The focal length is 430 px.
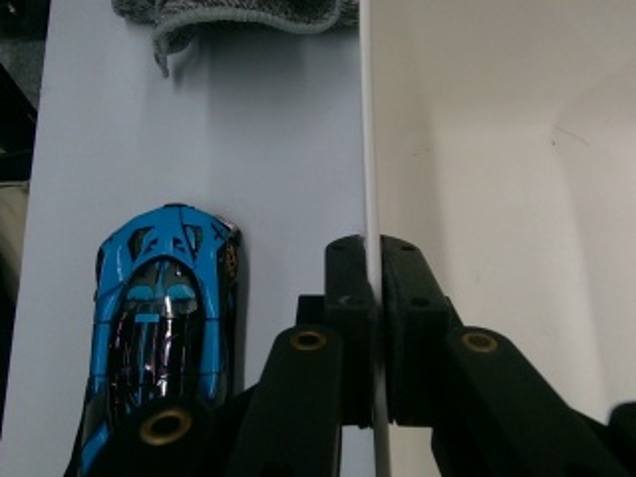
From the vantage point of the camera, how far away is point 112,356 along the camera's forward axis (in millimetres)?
200

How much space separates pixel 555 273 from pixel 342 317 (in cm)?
17.8

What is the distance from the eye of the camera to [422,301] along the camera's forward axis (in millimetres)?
80

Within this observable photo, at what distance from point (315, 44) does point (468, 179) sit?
128 millimetres

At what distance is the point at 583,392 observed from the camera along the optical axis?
19.8cm

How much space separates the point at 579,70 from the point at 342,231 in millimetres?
149

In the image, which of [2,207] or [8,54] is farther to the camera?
[8,54]

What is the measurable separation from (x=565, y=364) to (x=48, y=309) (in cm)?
26.8

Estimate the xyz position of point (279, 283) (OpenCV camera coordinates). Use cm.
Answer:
(-2.0, 2.4, 23.2)

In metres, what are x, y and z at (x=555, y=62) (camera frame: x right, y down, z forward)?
(0.121, -0.090, 0.216)

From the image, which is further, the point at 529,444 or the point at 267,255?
the point at 267,255

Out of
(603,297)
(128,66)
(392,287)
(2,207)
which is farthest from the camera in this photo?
(2,207)

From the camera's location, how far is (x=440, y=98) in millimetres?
232

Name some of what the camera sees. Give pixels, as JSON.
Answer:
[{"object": "thin wall", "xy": [366, 150]}]

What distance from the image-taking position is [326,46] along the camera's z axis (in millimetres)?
269

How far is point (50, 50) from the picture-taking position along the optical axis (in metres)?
0.282

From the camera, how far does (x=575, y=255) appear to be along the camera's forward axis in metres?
0.217

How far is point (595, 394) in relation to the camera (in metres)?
0.198
